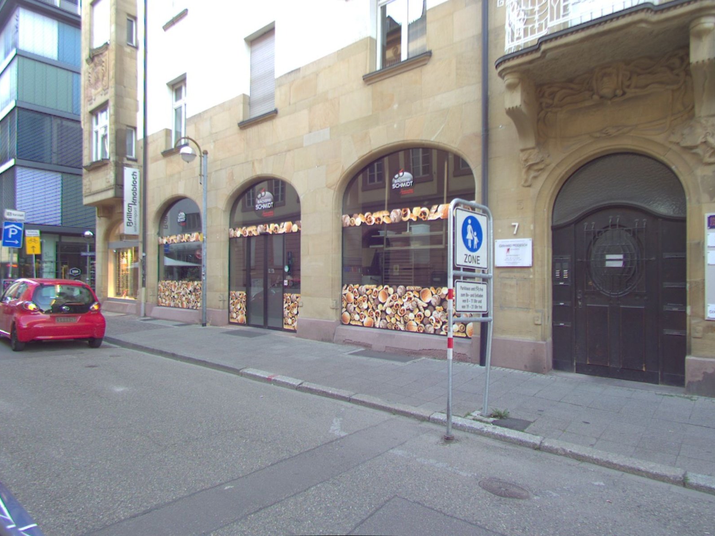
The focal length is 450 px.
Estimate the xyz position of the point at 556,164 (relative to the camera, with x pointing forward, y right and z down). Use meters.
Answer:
(6.29, 2.77, -1.41)

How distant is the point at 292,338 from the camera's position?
375 inches

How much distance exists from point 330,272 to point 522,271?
3864 millimetres

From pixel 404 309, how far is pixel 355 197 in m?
2.74

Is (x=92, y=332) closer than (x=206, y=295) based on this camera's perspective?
Yes

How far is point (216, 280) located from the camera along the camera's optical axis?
38.7 ft

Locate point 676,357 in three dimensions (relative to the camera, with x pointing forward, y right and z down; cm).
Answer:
(564, 394, 108)

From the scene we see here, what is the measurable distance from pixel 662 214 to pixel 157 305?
13.6 m

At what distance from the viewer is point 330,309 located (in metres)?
9.10

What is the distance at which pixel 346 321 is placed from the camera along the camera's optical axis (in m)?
9.04

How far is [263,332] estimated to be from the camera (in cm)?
1054

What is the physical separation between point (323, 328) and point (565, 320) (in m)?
4.59

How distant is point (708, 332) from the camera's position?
5.22 m

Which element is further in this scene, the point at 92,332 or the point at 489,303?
the point at 92,332

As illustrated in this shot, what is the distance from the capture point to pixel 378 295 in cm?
846

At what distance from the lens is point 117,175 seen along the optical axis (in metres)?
14.6

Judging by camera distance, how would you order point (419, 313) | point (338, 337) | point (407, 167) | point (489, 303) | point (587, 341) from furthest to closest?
point (407, 167) → point (338, 337) → point (419, 313) → point (587, 341) → point (489, 303)

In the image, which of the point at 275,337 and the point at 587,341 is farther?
the point at 275,337

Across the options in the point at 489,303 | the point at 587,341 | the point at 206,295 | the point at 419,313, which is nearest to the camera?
the point at 489,303

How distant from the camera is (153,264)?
14.4 meters

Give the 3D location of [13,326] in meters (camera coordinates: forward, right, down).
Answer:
(8.67, -6.84, 1.13)

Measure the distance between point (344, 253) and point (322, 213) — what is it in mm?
936

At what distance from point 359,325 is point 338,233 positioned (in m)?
1.87
